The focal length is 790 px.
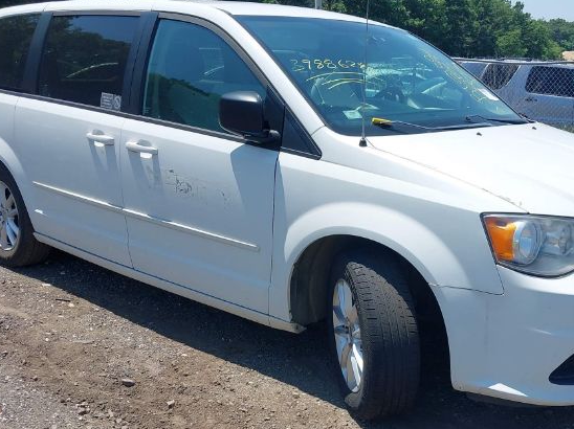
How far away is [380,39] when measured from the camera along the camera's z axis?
16.2ft

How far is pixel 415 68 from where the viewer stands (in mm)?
4677

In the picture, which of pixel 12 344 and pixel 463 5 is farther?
pixel 463 5

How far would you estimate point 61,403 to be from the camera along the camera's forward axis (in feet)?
13.4

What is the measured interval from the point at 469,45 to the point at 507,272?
74.7 metres

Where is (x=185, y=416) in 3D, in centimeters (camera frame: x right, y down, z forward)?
(-50, 101, 391)

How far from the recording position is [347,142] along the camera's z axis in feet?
12.3

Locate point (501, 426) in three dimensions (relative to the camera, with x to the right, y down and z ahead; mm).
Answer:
(1040, 1031, 3711)

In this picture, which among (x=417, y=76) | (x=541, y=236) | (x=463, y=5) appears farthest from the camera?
(x=463, y=5)

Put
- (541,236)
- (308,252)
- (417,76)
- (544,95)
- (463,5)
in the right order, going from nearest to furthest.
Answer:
1. (541,236)
2. (308,252)
3. (417,76)
4. (544,95)
5. (463,5)

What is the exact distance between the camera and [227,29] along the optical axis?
435 centimetres

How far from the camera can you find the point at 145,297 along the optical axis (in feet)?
18.1

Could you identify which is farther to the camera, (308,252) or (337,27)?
(337,27)

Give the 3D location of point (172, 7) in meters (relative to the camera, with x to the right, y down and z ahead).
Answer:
(-0.67, -1.21, 4.75)

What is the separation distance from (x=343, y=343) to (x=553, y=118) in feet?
36.2

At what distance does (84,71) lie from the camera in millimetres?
5193

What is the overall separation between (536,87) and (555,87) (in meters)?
0.33

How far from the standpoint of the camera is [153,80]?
4714mm

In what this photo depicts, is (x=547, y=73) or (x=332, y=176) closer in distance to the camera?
(x=332, y=176)

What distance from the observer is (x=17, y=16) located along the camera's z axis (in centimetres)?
597

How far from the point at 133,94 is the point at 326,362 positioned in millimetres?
1944

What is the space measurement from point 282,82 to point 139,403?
5.89 ft

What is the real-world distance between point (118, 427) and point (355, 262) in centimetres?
140
